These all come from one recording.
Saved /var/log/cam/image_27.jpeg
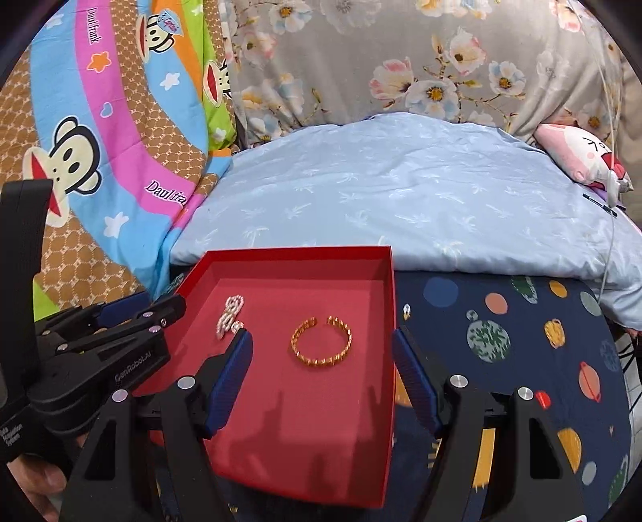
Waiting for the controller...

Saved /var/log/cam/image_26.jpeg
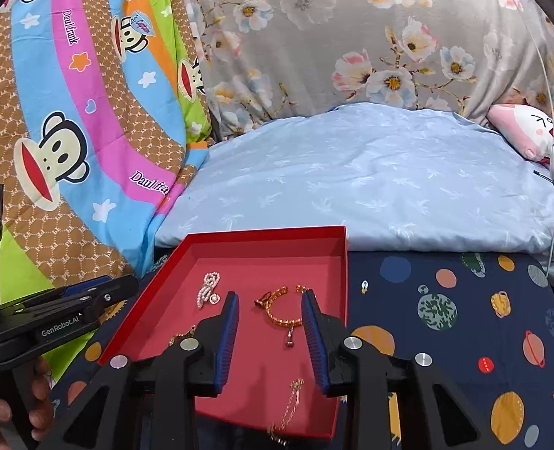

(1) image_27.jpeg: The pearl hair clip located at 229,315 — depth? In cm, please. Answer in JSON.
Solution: {"estimate_cm": 27.0}
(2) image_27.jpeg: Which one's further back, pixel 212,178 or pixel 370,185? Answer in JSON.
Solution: {"estimate": "pixel 212,178"}
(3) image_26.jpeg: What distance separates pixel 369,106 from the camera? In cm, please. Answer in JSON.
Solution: {"estimate_cm": 85.8}
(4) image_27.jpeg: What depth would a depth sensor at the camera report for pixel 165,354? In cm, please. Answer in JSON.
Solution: {"estimate_cm": 10.2}
